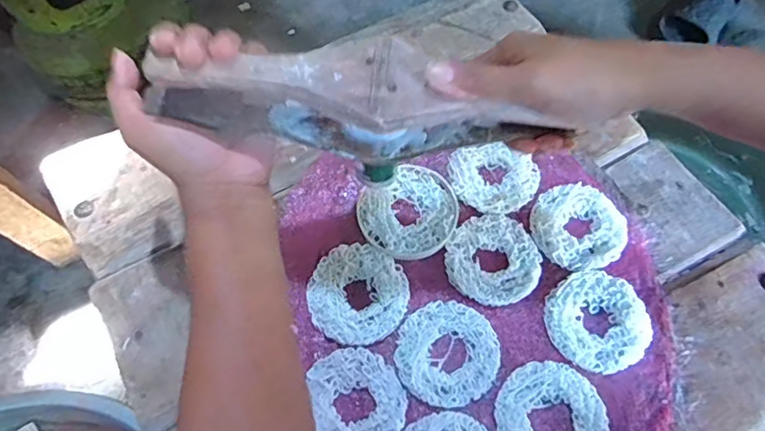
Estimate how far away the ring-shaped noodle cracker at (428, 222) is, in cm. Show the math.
Edges: (356, 212), (459, 212)
True size ~ 9.0 cm
Size in the image = 459 - 356 = 103 px
Focal length ~ 530 px
Distance = focal length * true size / size in the image = 530 * 9.0 / 103 = 46.3 cm
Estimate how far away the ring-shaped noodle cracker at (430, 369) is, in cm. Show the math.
Edges: (448, 301), (448, 409)
True size ~ 8.4 cm
Size in the image = 409 - 301 = 108 px
Distance = focal length * true size / size in the image = 530 * 8.4 / 108 = 41.2 cm
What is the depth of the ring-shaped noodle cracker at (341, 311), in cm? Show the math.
Edges: (306, 294), (410, 294)
True size ~ 8.5 cm
Size in the image = 410 - 306 = 104 px
Distance = focal length * true size / size in the image = 530 * 8.5 / 104 = 43.3 cm
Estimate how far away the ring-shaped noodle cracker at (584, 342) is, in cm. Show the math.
Edges: (544, 322), (651, 322)
True size ~ 8.6 cm
Size in the image = 651 - 544 = 107 px
Distance = focal length * true size / size in the image = 530 * 8.6 / 107 = 42.6 cm
